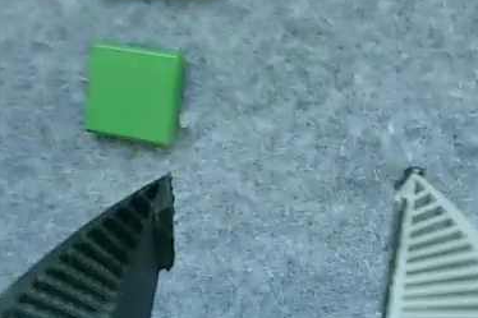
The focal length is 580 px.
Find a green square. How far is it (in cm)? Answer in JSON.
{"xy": [134, 83], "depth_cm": 21.4}
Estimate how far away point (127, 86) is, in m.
0.215
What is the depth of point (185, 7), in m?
0.217
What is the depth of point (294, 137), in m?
0.211
